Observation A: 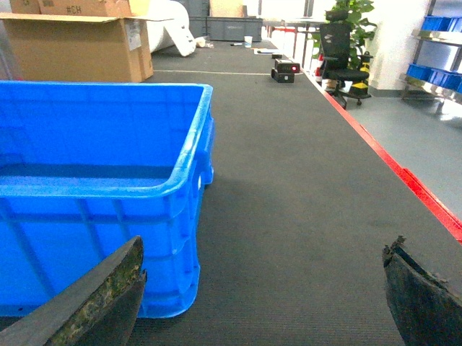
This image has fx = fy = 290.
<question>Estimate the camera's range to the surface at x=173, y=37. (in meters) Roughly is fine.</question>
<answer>It's roughly 1.74 m from the lens.</answer>
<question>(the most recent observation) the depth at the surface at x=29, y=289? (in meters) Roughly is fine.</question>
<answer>Roughly 0.27 m from the viewpoint.</answer>
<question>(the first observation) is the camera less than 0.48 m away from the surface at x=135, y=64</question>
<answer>No</answer>
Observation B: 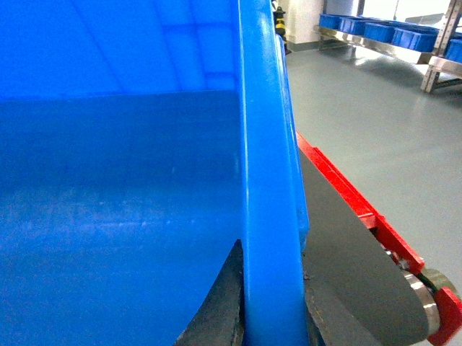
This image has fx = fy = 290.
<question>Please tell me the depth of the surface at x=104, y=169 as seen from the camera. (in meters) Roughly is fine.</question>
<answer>0.28 m from the camera.</answer>
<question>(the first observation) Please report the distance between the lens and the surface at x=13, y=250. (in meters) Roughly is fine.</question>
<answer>0.24 m from the camera.</answer>
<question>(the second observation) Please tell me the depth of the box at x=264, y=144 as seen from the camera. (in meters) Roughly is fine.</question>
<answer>Approximately 0.09 m.</answer>
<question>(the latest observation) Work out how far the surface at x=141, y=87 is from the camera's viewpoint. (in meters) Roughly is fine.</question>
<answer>Looks like 0.29 m.</answer>
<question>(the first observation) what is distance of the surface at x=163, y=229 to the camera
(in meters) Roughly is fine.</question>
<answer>0.24 m or so.</answer>
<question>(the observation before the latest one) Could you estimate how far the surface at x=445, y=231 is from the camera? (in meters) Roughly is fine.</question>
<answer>I'd say 0.44 m.</answer>
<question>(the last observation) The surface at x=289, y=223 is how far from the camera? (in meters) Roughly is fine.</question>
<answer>Depth: 0.08 m.</answer>
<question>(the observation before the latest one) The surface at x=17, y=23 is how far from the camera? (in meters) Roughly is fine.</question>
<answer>The depth is 1.03 m.</answer>
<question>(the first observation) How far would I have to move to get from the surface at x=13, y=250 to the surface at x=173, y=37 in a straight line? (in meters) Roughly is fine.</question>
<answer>Estimated: 1.77 m.</answer>
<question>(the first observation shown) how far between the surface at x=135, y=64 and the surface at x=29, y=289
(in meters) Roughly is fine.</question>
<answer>Estimated: 1.05 m.</answer>
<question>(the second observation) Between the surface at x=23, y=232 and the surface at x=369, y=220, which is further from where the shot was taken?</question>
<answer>I think the surface at x=369, y=220.</answer>
